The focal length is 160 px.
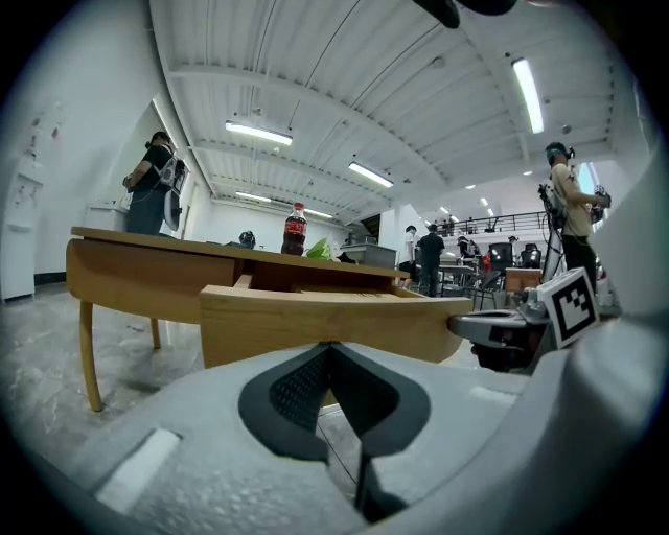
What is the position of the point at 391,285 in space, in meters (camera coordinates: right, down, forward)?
(0.160, 0.051, 0.398)

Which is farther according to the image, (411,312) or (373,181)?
(373,181)

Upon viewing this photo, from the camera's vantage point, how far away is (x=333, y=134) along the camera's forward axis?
96.67 inches

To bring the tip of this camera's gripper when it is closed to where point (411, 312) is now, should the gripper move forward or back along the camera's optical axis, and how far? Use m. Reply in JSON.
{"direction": "forward", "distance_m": 0.040}

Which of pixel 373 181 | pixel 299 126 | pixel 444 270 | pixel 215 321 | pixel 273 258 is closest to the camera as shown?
pixel 215 321

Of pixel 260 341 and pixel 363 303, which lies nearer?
pixel 260 341

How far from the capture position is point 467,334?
0.155 m

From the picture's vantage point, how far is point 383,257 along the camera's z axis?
1.726m

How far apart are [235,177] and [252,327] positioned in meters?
5.845

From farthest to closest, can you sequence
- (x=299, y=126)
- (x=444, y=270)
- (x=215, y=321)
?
(x=444, y=270) > (x=299, y=126) > (x=215, y=321)

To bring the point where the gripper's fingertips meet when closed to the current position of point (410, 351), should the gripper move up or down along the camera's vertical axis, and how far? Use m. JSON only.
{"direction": "down", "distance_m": 0.045}

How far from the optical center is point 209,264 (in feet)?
0.673

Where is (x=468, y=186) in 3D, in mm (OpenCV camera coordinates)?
(3129, -1819, 2676)

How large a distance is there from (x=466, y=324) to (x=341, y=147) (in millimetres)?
3690

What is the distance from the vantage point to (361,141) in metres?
2.564

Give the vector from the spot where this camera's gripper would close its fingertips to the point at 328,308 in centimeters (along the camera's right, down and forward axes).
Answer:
(-0.9, -2.3, 0.0)

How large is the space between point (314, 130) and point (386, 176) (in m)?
2.122

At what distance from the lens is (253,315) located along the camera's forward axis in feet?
0.296

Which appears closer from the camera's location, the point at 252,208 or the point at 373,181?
the point at 373,181

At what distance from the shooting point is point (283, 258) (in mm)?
242

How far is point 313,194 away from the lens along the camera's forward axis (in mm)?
5293

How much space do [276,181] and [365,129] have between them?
3341 mm

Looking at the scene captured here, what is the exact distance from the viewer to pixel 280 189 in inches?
198.46

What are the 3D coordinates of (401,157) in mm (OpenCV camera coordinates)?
(1504, -2315, 2782)

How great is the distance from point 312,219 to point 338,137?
3400 mm

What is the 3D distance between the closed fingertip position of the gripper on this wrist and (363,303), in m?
0.032

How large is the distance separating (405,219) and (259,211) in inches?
203.42
